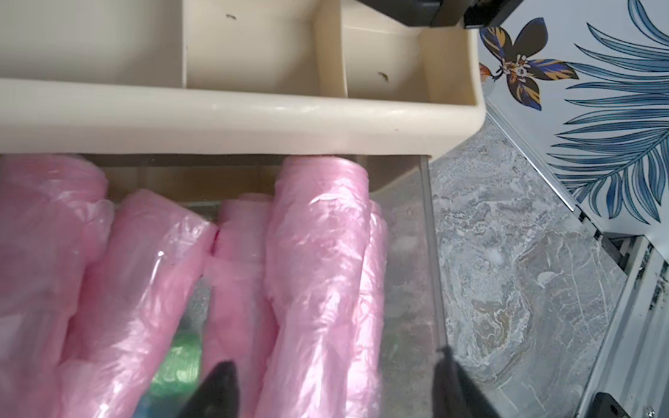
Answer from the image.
Prompt: Please tell me the depth of the surface at (423,45) as seen from the camera. Answer in a sentence.
Response: In camera coordinates, the surface at (423,45) has a depth of 17.1 cm.

Prompt: Has the surface at (199,249) got more than 40 cm of space between it and the camera?
Response: no

Prompt: Depth of the surface at (492,325) minus depth of the surface at (210,42)? Answer in a sentence.
Response: How much farther the surface at (492,325) is than the surface at (210,42) from the camera: 28.9 cm.

Prompt: What depth would a depth sensor at the camera report for the surface at (658,11)? Answer in a sentence.
Response: Seen from the camera, the surface at (658,11) lies at a depth of 37.0 cm.

Prompt: Which of the surface at (245,334) and the surface at (475,308) is at the front, depth-wise? Answer in a sentence.
Response: Between the surface at (245,334) and the surface at (475,308), the lens is nearest to the surface at (245,334).

